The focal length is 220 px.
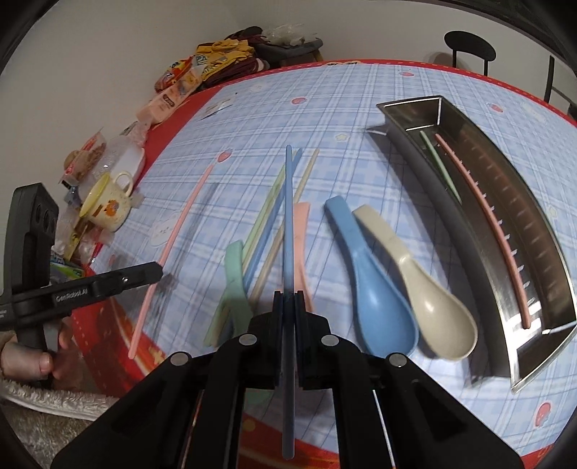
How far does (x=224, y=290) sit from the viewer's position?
0.199m

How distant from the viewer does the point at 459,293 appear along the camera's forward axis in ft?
0.418

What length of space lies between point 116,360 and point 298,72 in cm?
64.7

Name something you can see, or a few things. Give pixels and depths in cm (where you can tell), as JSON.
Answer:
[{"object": "white container", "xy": [126, 159], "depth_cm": 36.3}, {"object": "beige spoon", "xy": [433, 307], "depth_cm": 12.3}, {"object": "steel tray", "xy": [462, 231], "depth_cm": 12.2}, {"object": "green spoon", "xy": [234, 285], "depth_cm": 19.0}, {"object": "blue chopstick", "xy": [289, 217]}, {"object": "blue spoon", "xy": [379, 299], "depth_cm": 14.0}]

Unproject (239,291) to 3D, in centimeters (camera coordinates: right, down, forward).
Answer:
(-4.0, 4.4, 18.5)

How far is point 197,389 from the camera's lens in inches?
2.50

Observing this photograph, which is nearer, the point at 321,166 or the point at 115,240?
the point at 321,166

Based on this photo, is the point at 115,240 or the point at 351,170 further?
the point at 115,240

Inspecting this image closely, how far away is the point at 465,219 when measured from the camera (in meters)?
0.115

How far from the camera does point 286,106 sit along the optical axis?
33.0cm

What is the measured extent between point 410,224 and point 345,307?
9.0cm

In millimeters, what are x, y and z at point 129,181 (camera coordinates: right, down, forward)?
(-304, -113, 339)

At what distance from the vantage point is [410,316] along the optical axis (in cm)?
12.4

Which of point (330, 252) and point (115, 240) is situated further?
point (115, 240)

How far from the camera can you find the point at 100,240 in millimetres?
319

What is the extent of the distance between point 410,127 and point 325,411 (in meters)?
0.301

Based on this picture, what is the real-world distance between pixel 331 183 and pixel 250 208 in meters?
0.091

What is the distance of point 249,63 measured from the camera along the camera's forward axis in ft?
2.095
